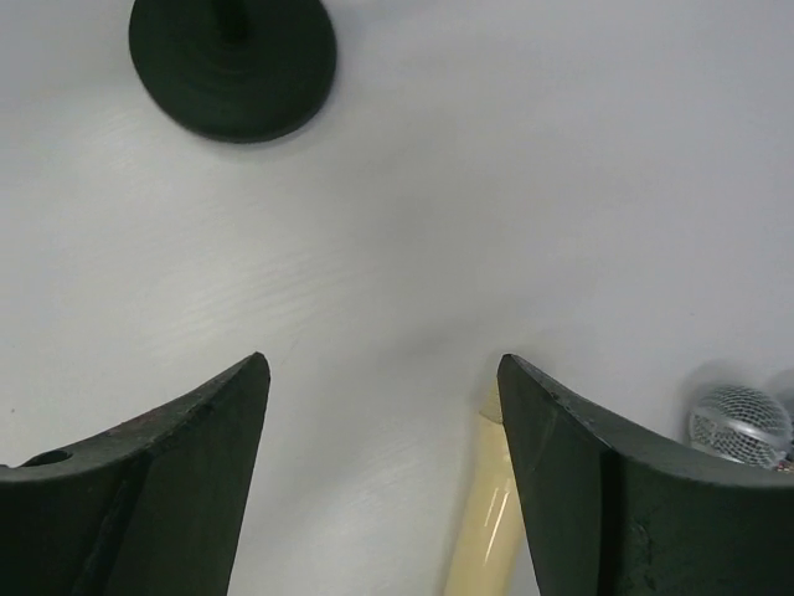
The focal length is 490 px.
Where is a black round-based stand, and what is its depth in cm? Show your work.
Pixel: (241, 71)
Opposite edges: (138, 71), (334, 71)
Size in the image = 334 − 138 = 196 px
Real size ≈ 11.1 cm
Distance from the camera = focal length × real size ÷ size in the image = 490 × 11.1 ÷ 196 = 27.8 cm
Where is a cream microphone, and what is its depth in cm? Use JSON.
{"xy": [491, 528], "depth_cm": 29.0}
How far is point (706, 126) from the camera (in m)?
0.316
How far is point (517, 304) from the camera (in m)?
0.300
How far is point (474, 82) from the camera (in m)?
0.303
